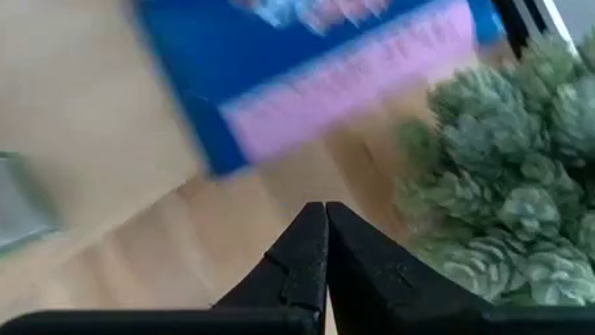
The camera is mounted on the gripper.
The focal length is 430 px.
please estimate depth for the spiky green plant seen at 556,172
16.0 cm
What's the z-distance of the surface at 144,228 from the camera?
24.0 cm
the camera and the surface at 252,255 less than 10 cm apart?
no
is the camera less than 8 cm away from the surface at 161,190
no
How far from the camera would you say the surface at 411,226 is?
20.3 cm
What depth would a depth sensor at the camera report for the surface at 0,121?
18.7 cm
